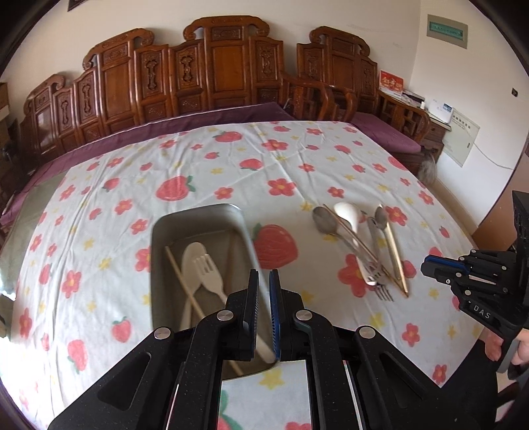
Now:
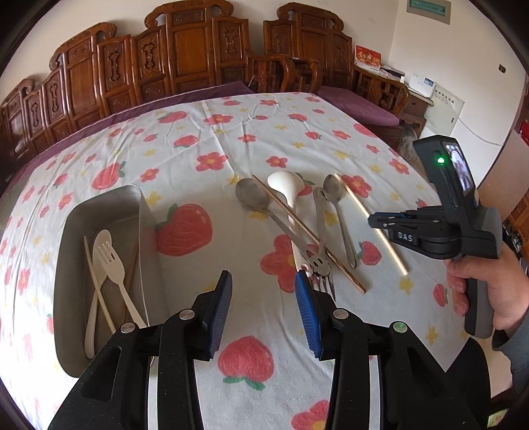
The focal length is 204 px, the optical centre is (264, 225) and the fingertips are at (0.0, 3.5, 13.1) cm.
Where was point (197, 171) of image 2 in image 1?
[271, 195]
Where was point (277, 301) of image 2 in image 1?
[351, 303]
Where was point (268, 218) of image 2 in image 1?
[338, 240]
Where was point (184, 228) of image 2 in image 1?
[272, 246]
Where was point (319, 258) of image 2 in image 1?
[378, 272]
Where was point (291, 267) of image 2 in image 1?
[359, 279]
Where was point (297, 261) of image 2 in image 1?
[364, 274]
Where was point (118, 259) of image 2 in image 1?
[216, 271]
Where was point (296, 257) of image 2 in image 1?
[363, 271]
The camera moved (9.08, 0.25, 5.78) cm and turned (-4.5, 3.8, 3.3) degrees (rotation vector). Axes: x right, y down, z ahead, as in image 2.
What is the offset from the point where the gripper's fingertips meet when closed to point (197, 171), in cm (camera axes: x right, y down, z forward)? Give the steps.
Same point in image 1: (271, 195)
Lens distortion: too large to triangulate
Estimated depth ≈ 30.1 cm
Right of the camera ≈ -10.5 cm
Down from the camera ≈ -8.4 cm
From the fingertips = (right, down, depth) - fingertips = (-10.5, -8.4, 30.1) - (0.0, 3.5, 13.1) = (-10.5, -11.9, 17.0) cm
If I closed now, would that point be between the fingertips? no
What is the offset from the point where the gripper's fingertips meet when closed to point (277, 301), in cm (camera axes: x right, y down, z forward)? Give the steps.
Same point in image 1: (351, 303)
Lens distortion: too large to triangulate
Estimated depth ≈ 19.0 cm
Right of the camera ≈ 1.3 cm
Down from the camera ≈ 7.4 cm
From the fingertips = (right, down, depth) - fingertips = (1.3, 7.4, 19.0) - (0.0, 3.5, 13.1) = (1.3, 3.9, 5.9) cm
If I closed now, would that point be between the fingertips? no
